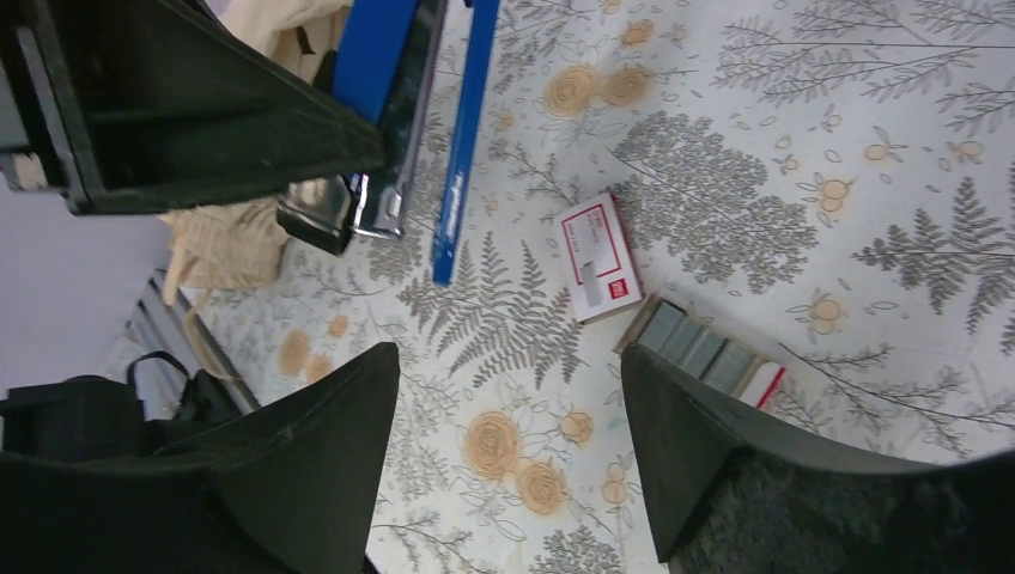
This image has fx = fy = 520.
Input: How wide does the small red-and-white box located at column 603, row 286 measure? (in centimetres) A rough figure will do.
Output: 4 centimetres
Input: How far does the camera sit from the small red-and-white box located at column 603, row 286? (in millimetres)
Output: 286 millimetres
